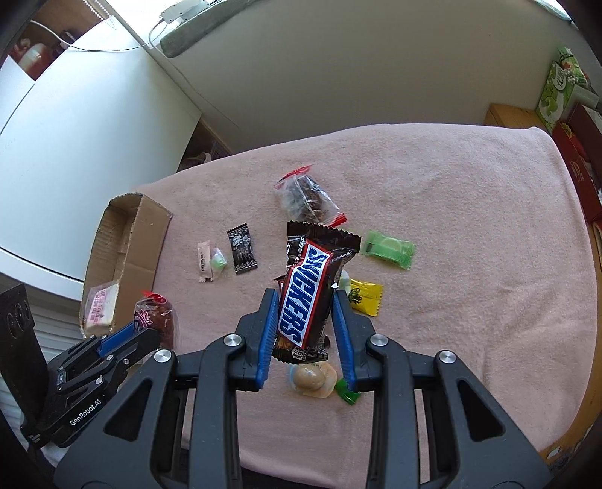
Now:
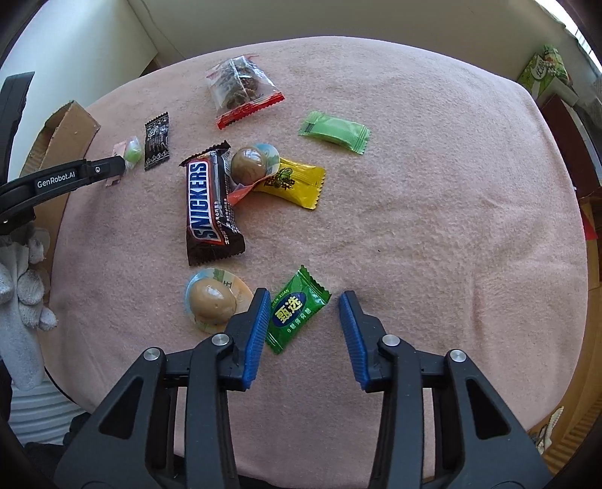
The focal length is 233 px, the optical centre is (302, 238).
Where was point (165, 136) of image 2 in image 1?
[249, 246]
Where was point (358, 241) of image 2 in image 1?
[404, 336]
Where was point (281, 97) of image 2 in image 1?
[344, 218]
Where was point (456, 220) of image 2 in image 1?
[475, 311]
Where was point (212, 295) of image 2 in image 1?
[308, 374]
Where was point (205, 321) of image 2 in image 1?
[303, 389]
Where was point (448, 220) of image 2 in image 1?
[469, 313]
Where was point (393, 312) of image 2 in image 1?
hidden
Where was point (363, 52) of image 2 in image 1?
[405, 148]
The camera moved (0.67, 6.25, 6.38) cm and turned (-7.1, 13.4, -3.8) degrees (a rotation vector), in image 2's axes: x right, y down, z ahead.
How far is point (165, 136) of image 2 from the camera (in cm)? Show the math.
In image 1: (249, 246)
Lens distortion: too large to triangulate
Depth ≈ 16.3 cm
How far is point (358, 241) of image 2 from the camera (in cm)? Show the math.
In image 1: (404, 336)
Lens distortion: too large to triangulate
Depth ≈ 13.0 cm
